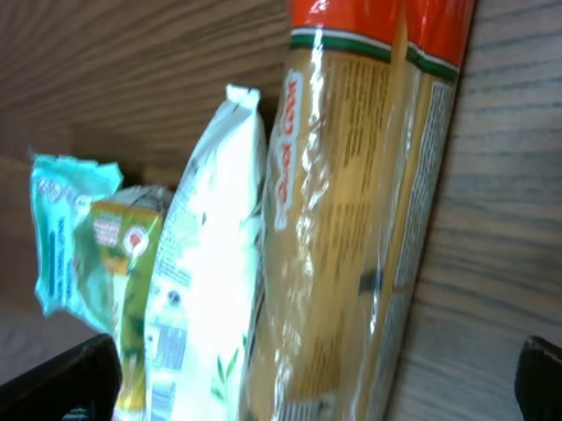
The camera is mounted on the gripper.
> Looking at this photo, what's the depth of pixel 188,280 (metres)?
approx. 0.195 meters
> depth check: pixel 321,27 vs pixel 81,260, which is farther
pixel 81,260
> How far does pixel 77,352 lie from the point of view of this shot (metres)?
approx. 0.086 meters
